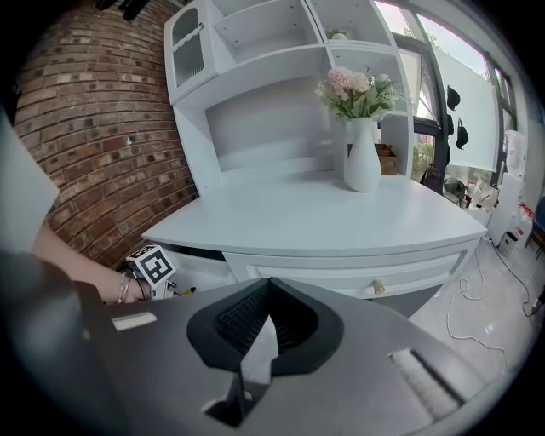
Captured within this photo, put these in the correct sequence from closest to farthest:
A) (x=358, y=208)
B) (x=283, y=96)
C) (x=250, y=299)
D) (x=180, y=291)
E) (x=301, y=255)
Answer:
(x=250, y=299) → (x=301, y=255) → (x=358, y=208) → (x=180, y=291) → (x=283, y=96)

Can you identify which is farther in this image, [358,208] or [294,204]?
[294,204]

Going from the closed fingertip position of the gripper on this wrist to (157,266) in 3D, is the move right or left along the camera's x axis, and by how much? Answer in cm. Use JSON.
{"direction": "left", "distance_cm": 21.6}

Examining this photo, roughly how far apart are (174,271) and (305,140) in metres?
0.828

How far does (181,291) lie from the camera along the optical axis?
35.7cm

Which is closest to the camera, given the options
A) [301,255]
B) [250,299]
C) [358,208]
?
[250,299]

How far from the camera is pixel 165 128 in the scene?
0.509m

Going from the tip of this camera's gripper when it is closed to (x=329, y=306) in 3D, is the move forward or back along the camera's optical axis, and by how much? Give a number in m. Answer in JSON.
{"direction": "back", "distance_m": 0.046}

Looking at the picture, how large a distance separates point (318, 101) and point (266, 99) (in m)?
0.294

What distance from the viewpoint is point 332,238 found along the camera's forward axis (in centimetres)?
19.2

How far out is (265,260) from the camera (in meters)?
0.220

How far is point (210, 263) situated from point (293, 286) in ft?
1.182

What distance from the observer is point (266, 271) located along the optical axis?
0.782 feet

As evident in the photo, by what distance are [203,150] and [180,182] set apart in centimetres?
23.6

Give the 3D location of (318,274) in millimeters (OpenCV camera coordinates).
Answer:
(84, 107, 211)

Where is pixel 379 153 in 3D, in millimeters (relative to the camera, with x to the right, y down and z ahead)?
(424, -244, 388)

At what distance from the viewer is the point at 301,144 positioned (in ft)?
2.278

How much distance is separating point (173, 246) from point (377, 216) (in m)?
0.699

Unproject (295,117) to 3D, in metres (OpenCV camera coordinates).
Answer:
(0.140, -0.562, 0.627)

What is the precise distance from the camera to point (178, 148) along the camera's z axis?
616 mm

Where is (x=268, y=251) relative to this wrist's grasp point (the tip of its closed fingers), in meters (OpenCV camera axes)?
(0.002, 0.006, 0.098)

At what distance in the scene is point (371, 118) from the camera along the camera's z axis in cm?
23.2

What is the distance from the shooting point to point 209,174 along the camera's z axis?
2.328 feet

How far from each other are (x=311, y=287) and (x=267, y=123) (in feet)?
2.770

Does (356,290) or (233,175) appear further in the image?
(233,175)

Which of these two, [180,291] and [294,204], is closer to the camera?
[294,204]

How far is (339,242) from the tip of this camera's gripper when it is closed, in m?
0.135
